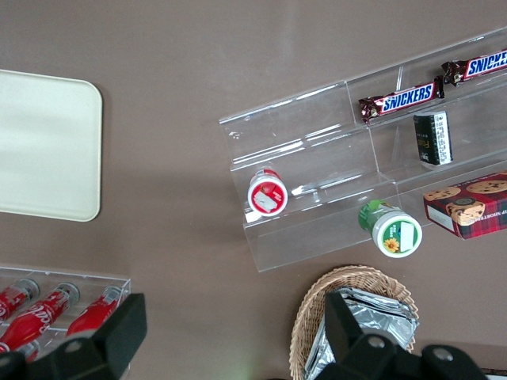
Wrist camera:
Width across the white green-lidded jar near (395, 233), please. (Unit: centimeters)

4.7 cm

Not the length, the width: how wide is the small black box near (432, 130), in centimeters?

4.8 cm

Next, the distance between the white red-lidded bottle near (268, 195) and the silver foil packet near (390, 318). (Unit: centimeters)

32.3 cm

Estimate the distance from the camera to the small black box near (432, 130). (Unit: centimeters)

43.0 cm

